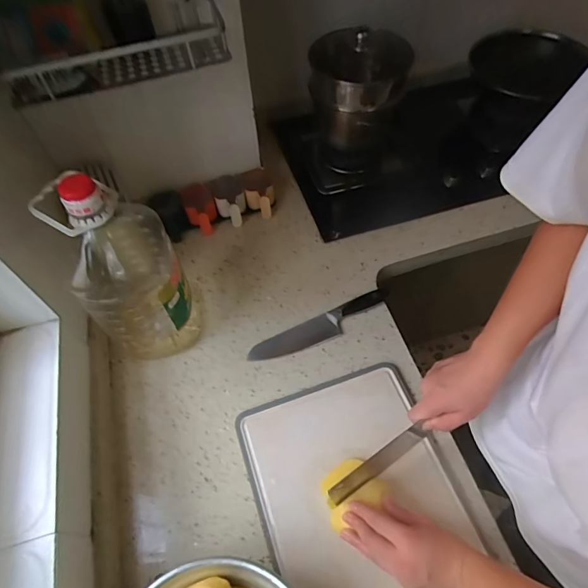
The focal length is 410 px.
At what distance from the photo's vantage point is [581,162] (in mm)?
357

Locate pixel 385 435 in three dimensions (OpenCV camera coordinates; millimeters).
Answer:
(145, 223, 640)

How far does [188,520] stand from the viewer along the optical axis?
1.953ft

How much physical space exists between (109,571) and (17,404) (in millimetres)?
251

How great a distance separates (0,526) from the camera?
1.544ft

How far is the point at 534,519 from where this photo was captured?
0.502m

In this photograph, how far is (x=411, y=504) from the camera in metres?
0.570

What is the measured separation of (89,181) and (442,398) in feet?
1.686

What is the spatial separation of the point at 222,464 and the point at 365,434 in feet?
0.758

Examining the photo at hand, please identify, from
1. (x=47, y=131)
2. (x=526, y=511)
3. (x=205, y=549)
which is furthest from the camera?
(x=47, y=131)

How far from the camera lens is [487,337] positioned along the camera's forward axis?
0.506 meters

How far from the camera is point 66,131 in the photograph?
0.724 meters

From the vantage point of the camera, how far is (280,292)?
2.637ft

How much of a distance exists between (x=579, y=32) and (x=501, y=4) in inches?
11.72

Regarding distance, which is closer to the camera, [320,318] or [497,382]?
[497,382]

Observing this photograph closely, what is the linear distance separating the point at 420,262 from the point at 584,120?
0.526 meters

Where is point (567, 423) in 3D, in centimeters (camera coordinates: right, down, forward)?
(23.1, 10.9, 34.2)

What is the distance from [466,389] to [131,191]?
0.777 meters

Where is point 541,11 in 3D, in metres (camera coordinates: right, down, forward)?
(0.693, -0.790, 1.134)

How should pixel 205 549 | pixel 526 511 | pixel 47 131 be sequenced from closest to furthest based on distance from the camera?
pixel 526 511 → pixel 205 549 → pixel 47 131

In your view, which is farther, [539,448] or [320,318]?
[320,318]

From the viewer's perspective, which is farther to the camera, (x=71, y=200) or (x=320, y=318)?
(x=320, y=318)

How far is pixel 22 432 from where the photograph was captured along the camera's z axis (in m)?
0.527
